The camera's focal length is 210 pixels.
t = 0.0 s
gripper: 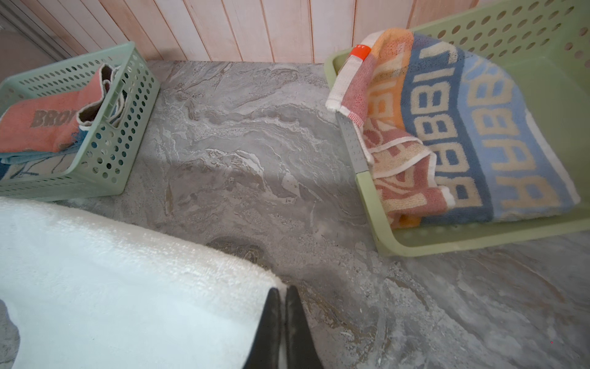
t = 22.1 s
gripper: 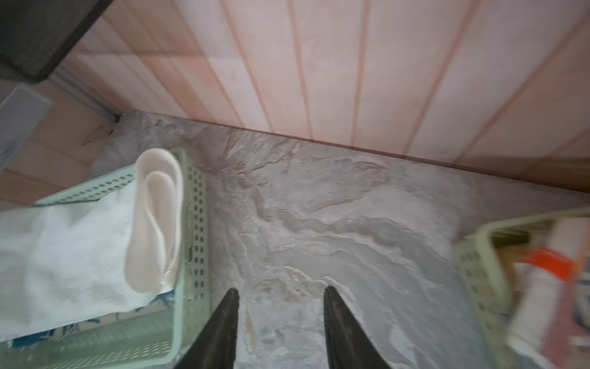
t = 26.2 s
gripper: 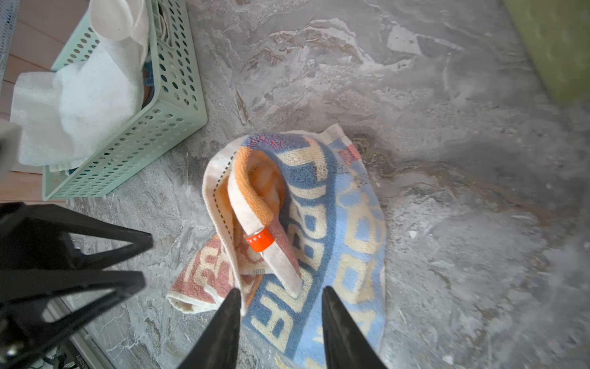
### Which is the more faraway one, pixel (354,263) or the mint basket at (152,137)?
mint basket at (152,137)

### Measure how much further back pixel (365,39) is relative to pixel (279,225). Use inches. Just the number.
1.4

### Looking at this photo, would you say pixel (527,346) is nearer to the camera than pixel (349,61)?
yep

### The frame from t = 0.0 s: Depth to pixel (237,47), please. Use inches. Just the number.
15.5

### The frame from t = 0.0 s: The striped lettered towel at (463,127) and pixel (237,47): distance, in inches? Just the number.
14.9

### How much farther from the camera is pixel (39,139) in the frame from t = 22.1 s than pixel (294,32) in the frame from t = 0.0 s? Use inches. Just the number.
4.8

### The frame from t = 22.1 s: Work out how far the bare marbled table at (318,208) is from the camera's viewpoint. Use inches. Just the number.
12.2

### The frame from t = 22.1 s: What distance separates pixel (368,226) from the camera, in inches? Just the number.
11.1

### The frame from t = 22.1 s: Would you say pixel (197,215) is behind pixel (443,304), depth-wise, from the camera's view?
yep

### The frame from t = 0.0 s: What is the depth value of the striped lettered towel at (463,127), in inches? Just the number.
9.4

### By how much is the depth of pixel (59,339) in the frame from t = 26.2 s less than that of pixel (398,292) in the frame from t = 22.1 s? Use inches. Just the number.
4.6

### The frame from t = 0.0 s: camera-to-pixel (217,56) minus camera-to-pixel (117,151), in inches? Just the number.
3.9

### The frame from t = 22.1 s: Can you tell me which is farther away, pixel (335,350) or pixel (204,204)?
pixel (204,204)

